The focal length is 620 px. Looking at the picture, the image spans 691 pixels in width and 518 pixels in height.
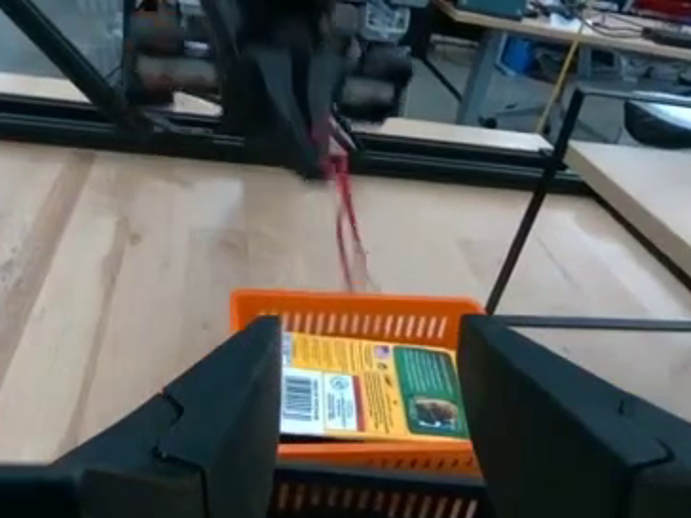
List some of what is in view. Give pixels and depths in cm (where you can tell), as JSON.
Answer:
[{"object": "orange tray", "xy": [354, 304], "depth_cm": 36.3}, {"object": "band", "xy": [346, 217]}]

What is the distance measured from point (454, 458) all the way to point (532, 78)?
3732mm

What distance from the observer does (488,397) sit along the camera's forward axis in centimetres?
9.2

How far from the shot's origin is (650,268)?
0.595 metres

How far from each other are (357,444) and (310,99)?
0.196 metres

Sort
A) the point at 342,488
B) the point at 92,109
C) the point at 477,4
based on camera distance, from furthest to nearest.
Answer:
the point at 477,4, the point at 92,109, the point at 342,488

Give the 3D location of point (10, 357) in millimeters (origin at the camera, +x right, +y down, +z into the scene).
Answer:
(-195, 58, 347)

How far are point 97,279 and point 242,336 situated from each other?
14.30 inches

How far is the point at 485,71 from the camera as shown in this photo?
8.722 ft

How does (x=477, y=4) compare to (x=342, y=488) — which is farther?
(x=477, y=4)

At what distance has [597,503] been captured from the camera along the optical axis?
0.066 meters

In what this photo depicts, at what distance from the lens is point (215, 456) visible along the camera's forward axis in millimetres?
61

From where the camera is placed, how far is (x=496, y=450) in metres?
0.090

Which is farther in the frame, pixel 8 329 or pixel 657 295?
pixel 657 295

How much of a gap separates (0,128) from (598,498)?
623mm

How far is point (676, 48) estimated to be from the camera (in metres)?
2.295

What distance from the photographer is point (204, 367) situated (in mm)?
82

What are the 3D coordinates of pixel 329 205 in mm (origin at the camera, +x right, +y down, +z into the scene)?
(-16, -51, 580)
